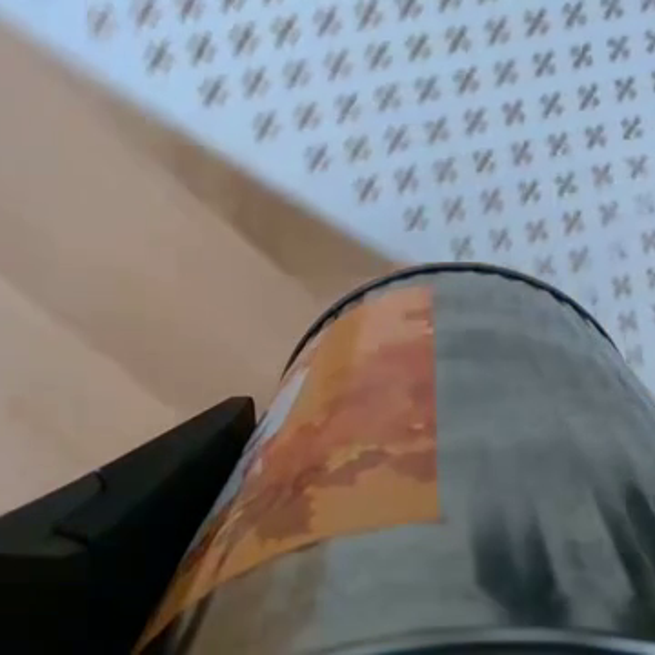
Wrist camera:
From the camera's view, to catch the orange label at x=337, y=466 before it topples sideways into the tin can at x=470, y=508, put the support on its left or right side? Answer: right
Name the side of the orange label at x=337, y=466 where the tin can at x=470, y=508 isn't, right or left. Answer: left
